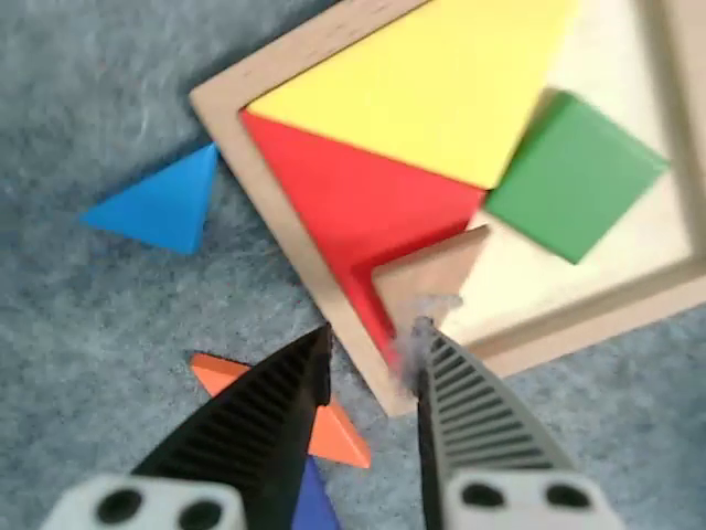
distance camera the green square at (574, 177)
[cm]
It's roughly 13.0 centimeters from the lens.

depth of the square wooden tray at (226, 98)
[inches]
It's about 5.0 inches away.

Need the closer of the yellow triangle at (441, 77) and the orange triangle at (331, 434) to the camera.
Going with the yellow triangle.

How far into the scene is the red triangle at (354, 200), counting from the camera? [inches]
5.4 inches or so.

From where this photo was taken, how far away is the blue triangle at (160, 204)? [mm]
About 141 millimeters.

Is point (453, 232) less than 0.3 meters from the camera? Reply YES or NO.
YES

